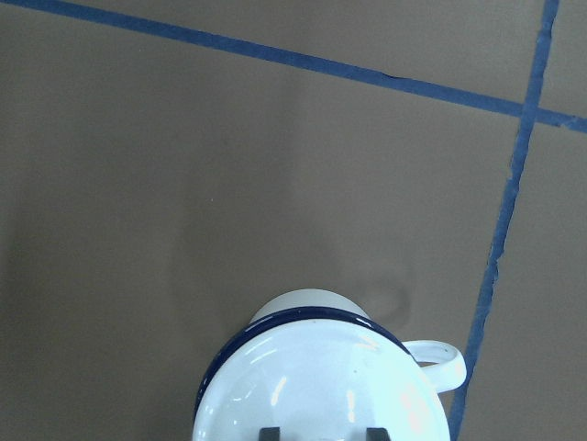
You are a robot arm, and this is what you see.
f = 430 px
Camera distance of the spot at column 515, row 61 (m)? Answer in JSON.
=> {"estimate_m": 0.29}
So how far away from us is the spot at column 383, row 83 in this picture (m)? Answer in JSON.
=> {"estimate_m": 0.29}
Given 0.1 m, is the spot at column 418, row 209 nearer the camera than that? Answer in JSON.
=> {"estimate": false}
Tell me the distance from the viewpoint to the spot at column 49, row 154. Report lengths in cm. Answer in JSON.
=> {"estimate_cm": 30}
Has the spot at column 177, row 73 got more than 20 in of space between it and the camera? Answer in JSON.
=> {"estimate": false}
